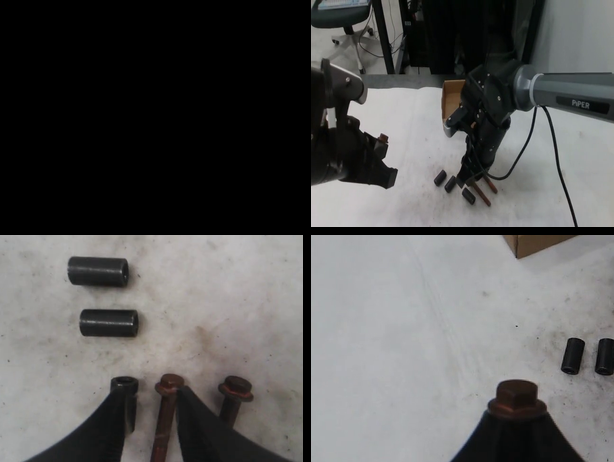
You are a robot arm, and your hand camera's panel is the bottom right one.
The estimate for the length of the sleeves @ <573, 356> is 3.6 cm.
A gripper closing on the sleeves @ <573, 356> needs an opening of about 1.6 cm.
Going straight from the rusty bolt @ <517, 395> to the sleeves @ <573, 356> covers 23.2 cm.
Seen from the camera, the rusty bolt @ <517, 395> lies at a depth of 10.5 cm.
